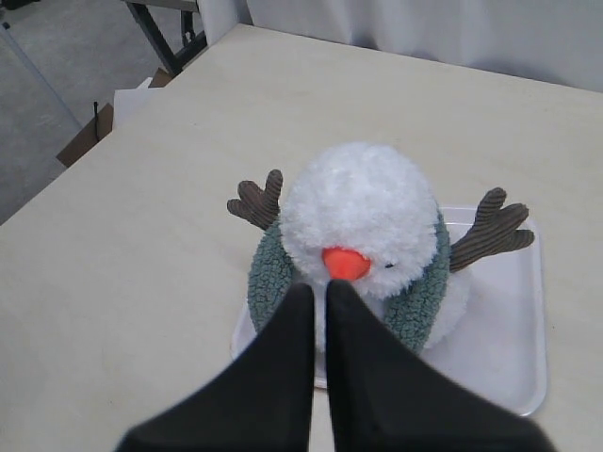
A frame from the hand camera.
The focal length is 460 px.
Q: Estimate how far from the lens the surface at x=284, y=282 is. (Unit: m) Just the number.
A: 0.339
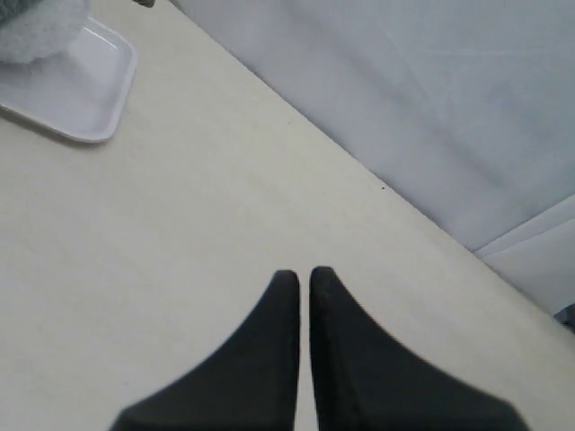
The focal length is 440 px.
Q: Estimate how far from the lens the surface at x=287, y=403 is. (Unit: m) Just the number.
A: 0.059
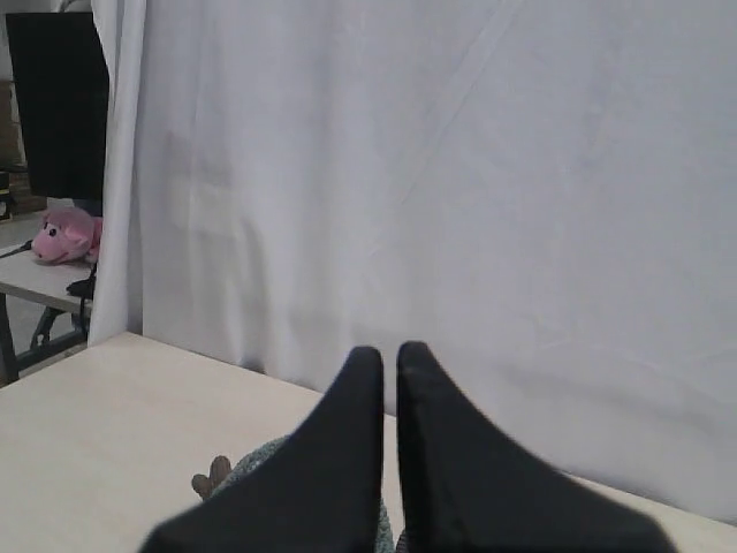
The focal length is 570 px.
Q: Estimate how far from the lens the surface at x=413, y=322 is. (Unit: m) Just the number.
A: 0.777
